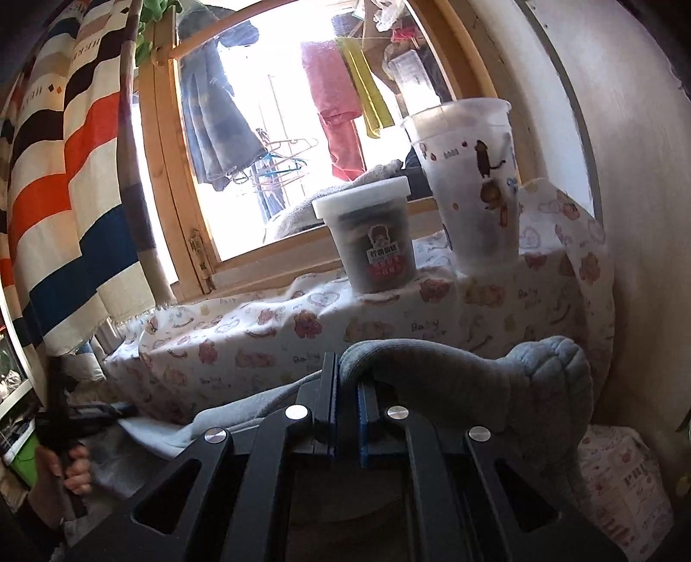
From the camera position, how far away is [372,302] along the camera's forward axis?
0.258m

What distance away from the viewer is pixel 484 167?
0.180 metres

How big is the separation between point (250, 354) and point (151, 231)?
6.55 inches

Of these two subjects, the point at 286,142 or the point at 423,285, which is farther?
the point at 286,142

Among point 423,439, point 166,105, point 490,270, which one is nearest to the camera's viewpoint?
point 423,439

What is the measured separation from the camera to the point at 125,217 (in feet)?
0.605

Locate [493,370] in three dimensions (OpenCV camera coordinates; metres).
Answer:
(0.072, 0.038, 0.110)

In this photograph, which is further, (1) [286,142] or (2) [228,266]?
(1) [286,142]

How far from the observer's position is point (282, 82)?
67.4 centimetres

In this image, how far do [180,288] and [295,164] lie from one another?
26.12 inches

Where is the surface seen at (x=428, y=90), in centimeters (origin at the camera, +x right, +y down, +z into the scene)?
(21.8, -52.5, 52.4)

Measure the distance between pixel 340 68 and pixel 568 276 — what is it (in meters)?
0.868

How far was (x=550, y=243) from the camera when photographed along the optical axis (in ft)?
0.775

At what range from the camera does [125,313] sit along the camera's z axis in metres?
0.216

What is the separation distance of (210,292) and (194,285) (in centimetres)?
4.5

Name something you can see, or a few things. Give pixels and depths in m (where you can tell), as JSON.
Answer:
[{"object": "pants", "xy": [531, 380]}, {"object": "tall translucent cup", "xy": [470, 181], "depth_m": 0.192}, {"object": "white lid", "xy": [362, 199], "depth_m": 0.238}, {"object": "wooden-framed window", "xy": [172, 181]}, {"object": "striped curtain", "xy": [56, 181]}, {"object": "pale wall", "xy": [639, 216]}]

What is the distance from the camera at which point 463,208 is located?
0.695 ft

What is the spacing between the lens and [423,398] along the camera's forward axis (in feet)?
0.362
